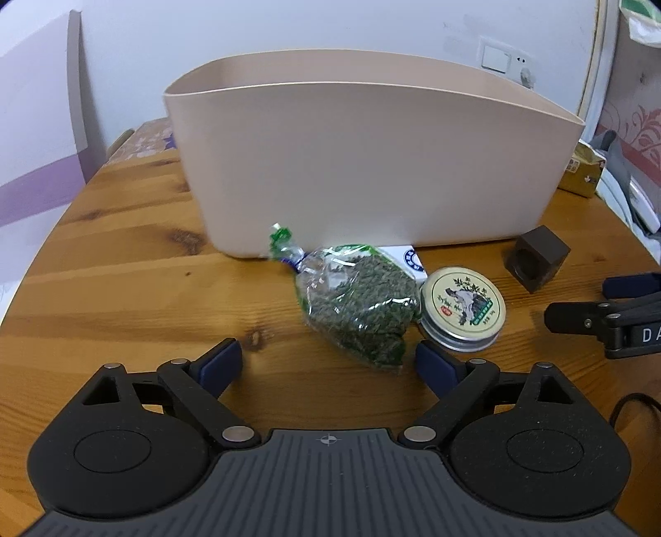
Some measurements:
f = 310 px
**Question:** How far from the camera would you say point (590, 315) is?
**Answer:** 12.5 centimeters

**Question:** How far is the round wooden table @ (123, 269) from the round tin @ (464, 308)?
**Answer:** 23.9 centimeters

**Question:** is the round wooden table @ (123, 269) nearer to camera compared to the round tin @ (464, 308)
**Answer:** no

